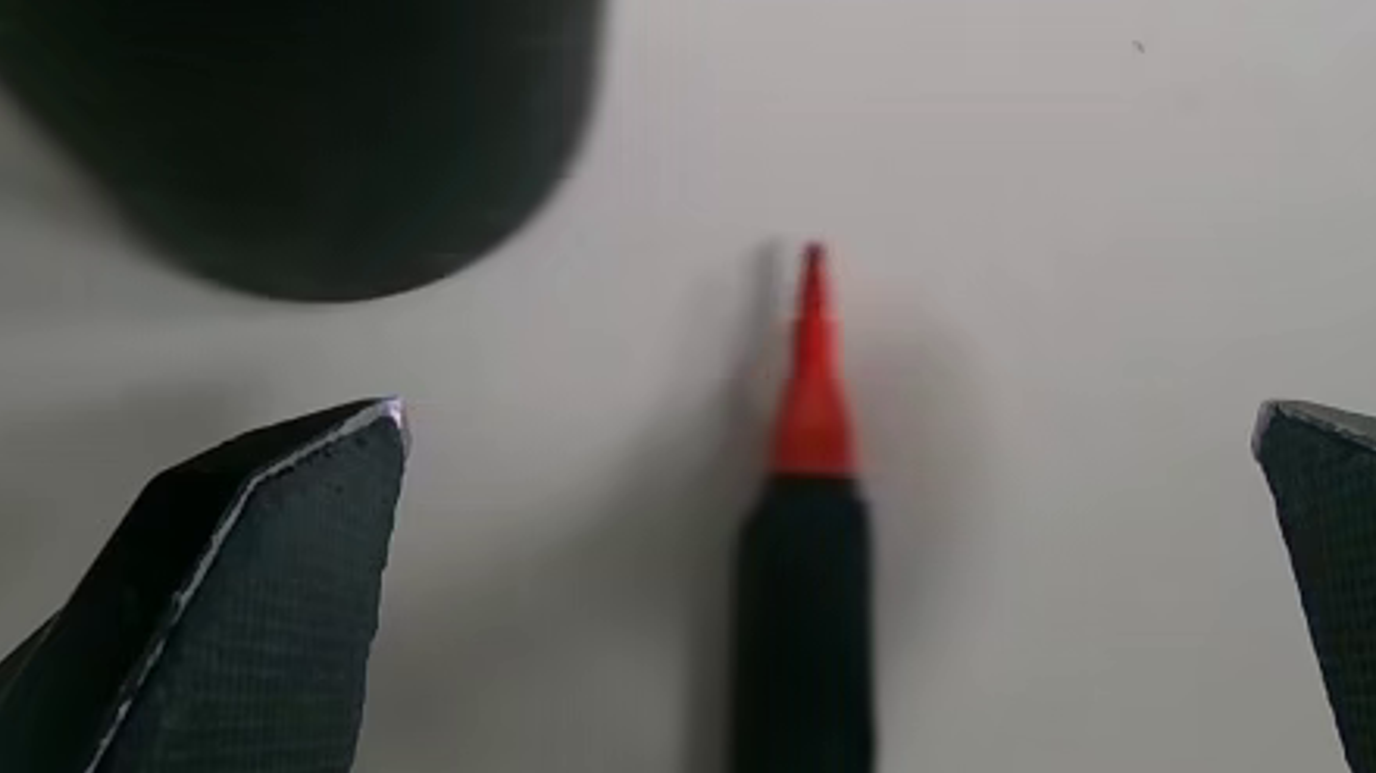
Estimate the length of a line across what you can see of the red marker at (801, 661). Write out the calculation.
Actual size ≈ 1.4 cm
Opposite edges: (730, 661), (870, 661)
Size in the image = 870 - 730 = 140 px
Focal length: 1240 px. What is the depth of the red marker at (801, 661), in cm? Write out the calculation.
Depth = focal length · actual size / size in the image = 1240 · 1.4 / 140 = 12.4 cm
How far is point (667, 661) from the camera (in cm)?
12.4
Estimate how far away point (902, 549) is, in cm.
13.1
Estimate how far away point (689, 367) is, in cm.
13.6
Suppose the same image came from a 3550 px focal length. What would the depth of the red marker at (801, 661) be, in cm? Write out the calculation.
Depth = focal length · actual size / size in the image = 3550 · 1.4 / 140 = 35.5 cm
